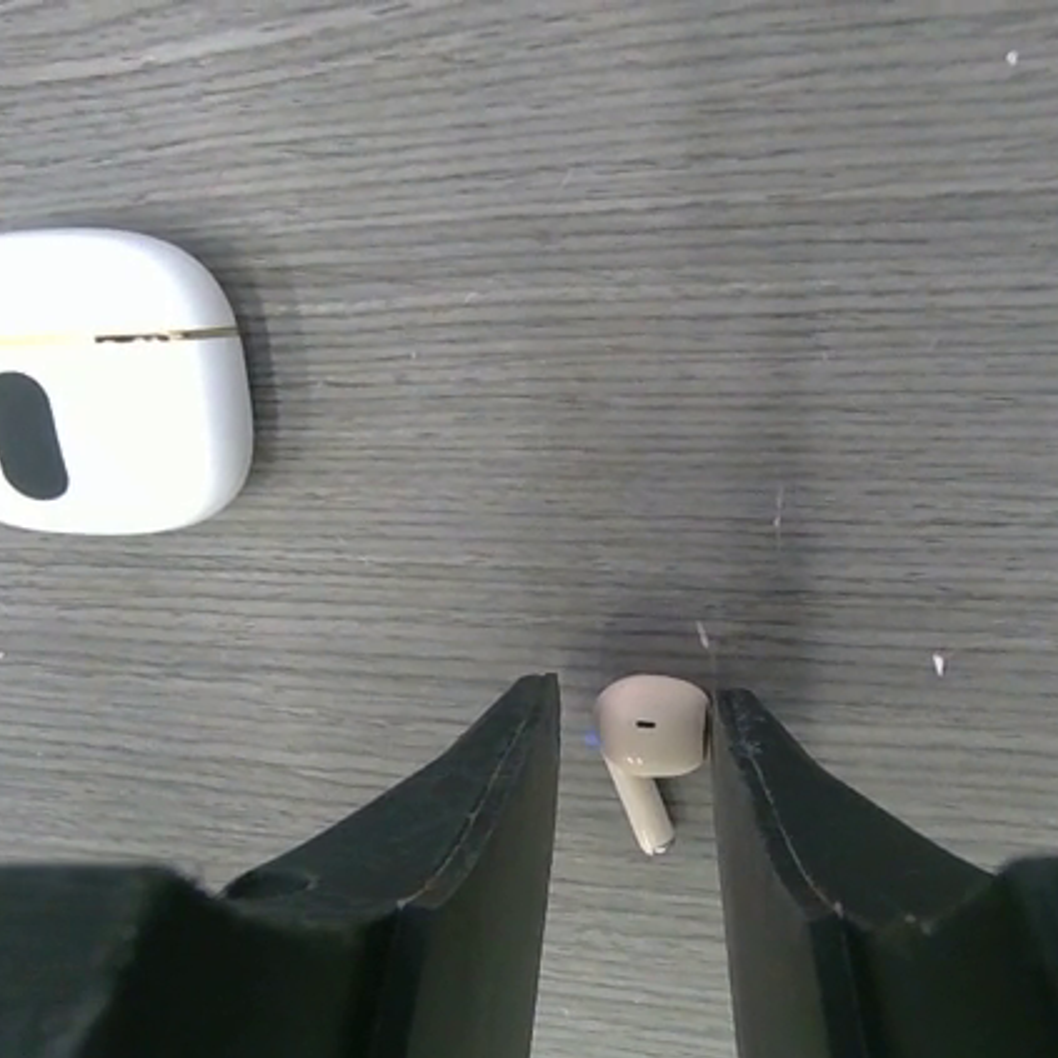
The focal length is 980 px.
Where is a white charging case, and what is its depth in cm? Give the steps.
Position in the image: (78, 376)
Opposite edges: (57, 229), (95, 535)
Span in pixels = √((95 - 57)² + (535 - 229)²) = 308 px
Actual span ≈ 4.4 cm
Depth = focal length × actual span / span in pixels = 980 × 4.4 / 308 = 14.0 cm
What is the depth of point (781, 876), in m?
0.077
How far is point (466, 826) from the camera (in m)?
0.090
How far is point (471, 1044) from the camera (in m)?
0.080
